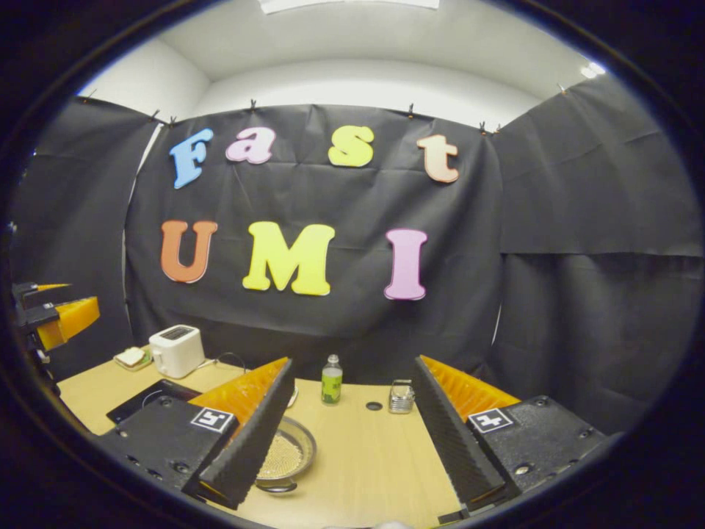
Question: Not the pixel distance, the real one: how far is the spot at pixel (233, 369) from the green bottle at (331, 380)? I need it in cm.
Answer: 42.7 centimetres

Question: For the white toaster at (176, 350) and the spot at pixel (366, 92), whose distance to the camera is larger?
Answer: The spot at pixel (366, 92)

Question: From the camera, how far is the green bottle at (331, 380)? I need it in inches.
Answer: 24.2 inches

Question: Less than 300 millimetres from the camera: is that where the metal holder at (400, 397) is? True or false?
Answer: False

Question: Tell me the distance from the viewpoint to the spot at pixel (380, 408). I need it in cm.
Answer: 61.8 centimetres

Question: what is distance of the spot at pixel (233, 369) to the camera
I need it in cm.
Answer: 74.8 centimetres

